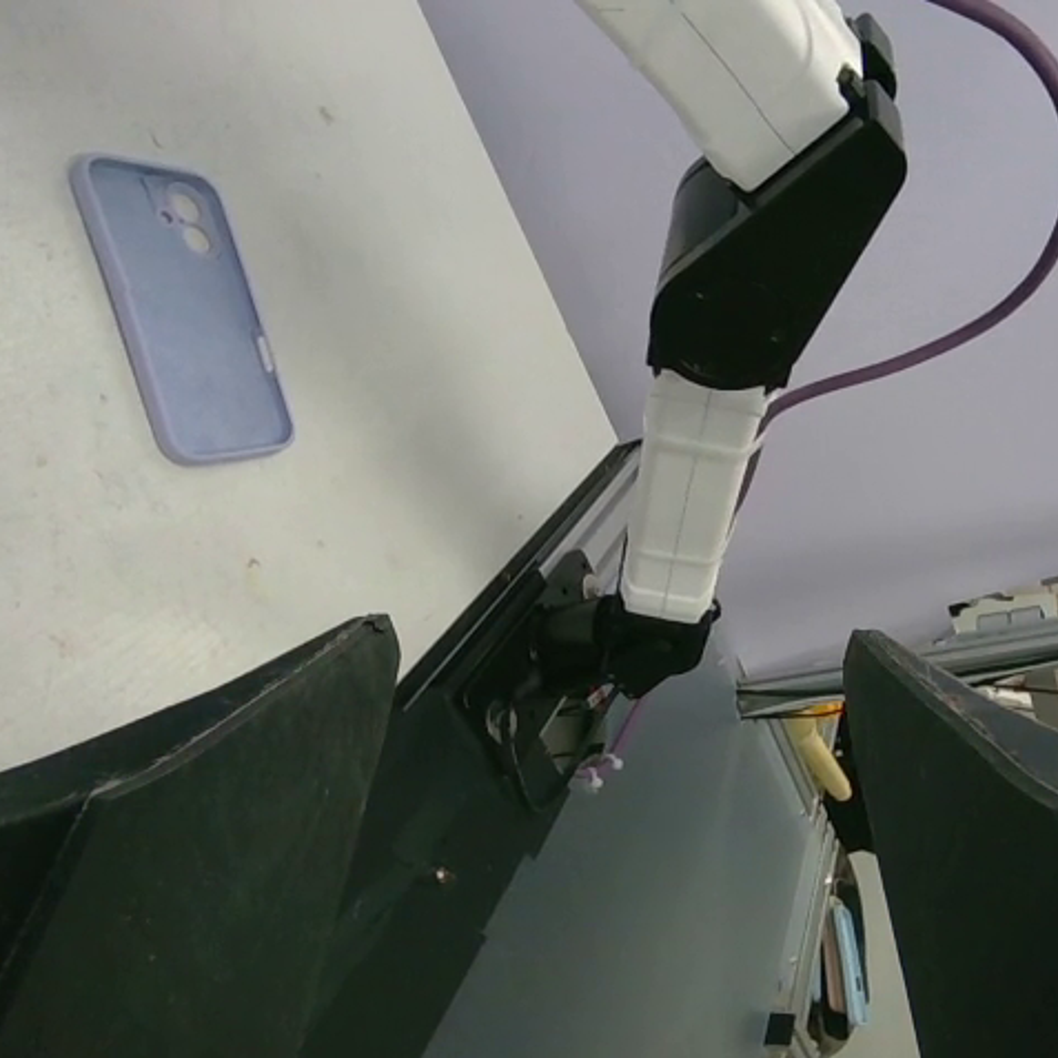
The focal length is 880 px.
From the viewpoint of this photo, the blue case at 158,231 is 43.3 centimeters away.
